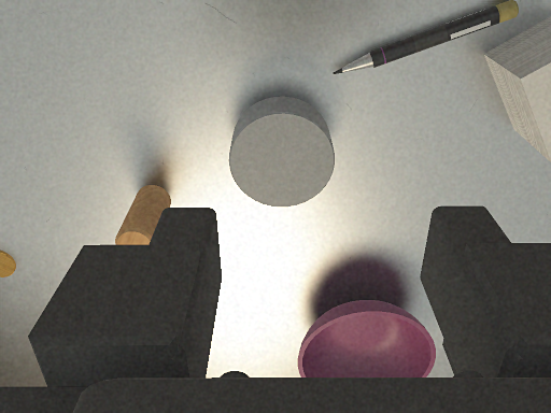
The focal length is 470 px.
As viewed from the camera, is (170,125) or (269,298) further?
(269,298)

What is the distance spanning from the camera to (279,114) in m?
0.222

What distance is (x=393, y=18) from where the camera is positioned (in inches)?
8.74

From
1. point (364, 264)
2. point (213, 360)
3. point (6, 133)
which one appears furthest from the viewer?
point (213, 360)

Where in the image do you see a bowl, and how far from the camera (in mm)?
[366,343], 332 mm

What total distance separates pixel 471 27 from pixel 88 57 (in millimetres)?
182

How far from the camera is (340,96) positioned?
0.793ft

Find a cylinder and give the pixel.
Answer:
(281,152)

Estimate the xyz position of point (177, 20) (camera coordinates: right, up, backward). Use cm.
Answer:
(-4.6, 8.7, -22.2)

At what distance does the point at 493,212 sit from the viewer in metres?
0.279

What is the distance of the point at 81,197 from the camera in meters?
0.273

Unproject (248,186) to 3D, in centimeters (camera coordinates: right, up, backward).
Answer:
(-1.4, 1.0, -24.3)

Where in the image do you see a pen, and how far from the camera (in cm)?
[435,37], 21.9 cm

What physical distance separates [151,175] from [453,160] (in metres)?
0.168

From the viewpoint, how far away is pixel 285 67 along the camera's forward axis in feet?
0.767

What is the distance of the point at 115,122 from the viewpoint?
249mm

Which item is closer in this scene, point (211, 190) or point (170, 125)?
point (170, 125)

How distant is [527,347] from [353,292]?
9.53 inches

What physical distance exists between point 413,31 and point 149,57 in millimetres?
128

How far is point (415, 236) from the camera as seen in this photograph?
0.945 feet
